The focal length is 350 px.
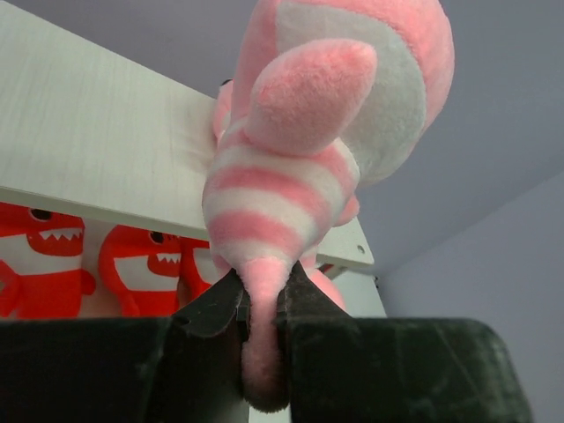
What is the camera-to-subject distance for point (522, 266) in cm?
81.6

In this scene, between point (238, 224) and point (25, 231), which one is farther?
point (25, 231)

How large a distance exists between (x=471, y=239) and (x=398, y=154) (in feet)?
2.989

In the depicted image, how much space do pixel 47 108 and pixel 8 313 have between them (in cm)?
25.0

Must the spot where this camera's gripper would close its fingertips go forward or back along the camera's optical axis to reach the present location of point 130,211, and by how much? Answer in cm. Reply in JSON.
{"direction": "forward", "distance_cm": 10.4}

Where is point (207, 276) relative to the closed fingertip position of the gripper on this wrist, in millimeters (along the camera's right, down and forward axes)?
(-112, 75, 377)

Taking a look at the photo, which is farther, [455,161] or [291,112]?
[455,161]

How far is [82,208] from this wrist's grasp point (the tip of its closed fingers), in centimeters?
16.1

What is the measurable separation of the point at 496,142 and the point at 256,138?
723 mm

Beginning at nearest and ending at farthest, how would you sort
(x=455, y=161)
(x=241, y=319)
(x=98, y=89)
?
(x=241, y=319) < (x=98, y=89) < (x=455, y=161)

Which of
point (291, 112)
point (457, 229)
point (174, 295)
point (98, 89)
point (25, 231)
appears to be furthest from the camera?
point (457, 229)

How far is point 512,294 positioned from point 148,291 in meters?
0.816

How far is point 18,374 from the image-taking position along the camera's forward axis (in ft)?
0.100

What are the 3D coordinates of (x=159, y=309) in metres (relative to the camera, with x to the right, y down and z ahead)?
(-0.168, 0.126, 0.463)

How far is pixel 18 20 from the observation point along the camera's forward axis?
289 millimetres

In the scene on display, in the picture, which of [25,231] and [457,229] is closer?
[25,231]

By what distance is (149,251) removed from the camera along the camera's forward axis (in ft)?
1.502

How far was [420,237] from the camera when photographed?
37.25 inches

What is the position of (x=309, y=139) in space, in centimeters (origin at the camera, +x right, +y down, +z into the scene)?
(0.9, -2.7, 12.1)

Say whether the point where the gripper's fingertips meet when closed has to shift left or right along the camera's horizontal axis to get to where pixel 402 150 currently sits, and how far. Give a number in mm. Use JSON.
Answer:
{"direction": "right", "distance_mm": 54}

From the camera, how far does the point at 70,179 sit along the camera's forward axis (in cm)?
23.7

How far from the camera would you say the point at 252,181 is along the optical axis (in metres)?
0.124

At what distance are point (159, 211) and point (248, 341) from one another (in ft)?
0.684

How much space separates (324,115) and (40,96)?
253 mm

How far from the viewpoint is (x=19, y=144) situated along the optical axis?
0.229 metres

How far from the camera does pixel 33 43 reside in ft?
0.936

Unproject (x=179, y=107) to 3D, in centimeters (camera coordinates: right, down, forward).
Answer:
(-11.1, -11.5, 36.2)
